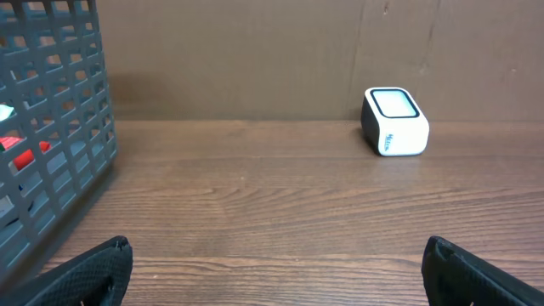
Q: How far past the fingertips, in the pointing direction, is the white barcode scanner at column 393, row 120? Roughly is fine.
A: 36 centimetres forward.
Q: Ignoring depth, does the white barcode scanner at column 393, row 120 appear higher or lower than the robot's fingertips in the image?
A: Higher.
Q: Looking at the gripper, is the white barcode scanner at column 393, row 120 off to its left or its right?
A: right
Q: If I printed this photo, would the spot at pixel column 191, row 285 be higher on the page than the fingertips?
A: No.
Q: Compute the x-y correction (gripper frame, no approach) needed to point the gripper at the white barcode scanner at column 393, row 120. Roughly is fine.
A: 20 centimetres right; 8 centimetres down.
